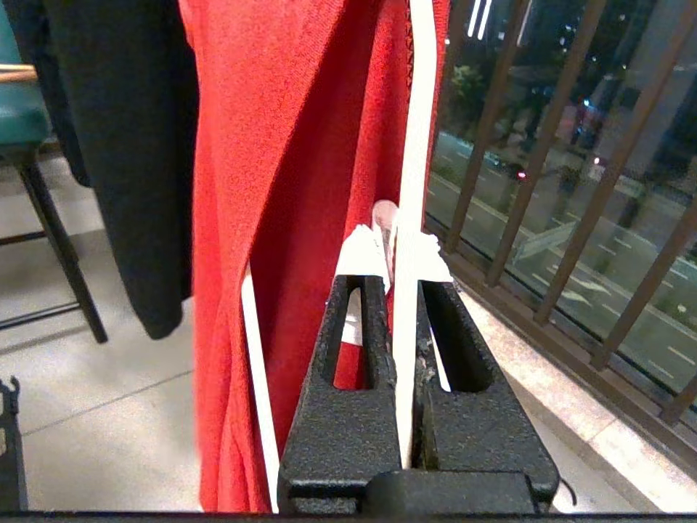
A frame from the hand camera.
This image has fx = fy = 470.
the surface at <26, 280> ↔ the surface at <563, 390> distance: 56 inches.
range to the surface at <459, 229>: 42 inches.
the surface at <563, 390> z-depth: 34 inches.
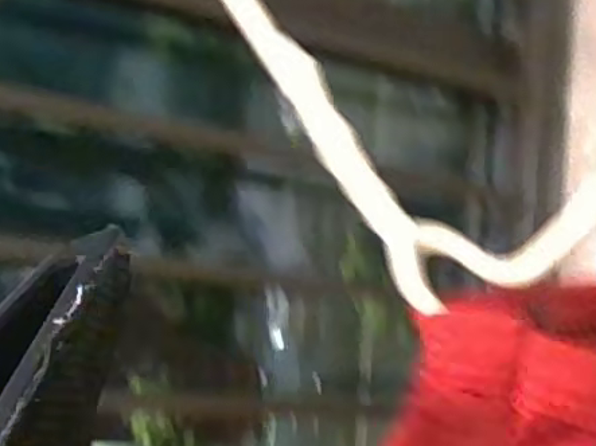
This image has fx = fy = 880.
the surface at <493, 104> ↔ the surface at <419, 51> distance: 5 inches.
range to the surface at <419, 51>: 40 inches.
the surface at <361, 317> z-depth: 39 inches.
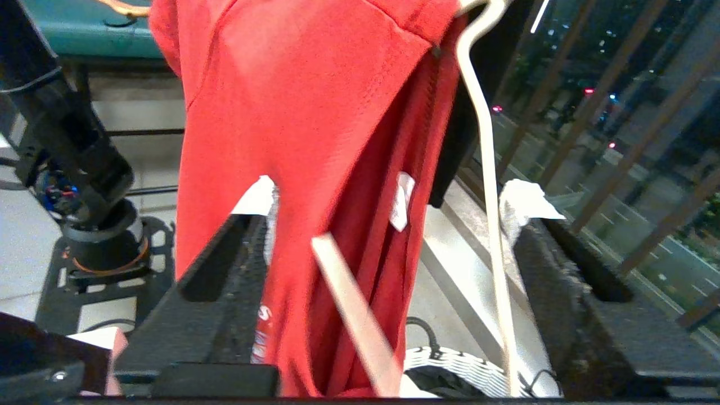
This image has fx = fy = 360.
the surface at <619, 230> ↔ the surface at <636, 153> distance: 7 inches.
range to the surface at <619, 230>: 31 inches.
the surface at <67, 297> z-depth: 18 inches.
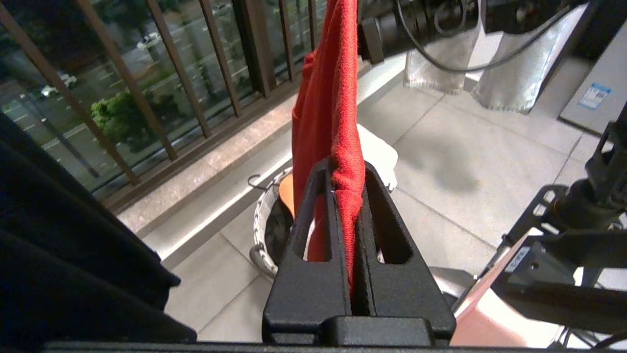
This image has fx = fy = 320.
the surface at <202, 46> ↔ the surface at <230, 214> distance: 23 inches.
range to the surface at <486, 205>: 47 inches.
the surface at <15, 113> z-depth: 27 inches.
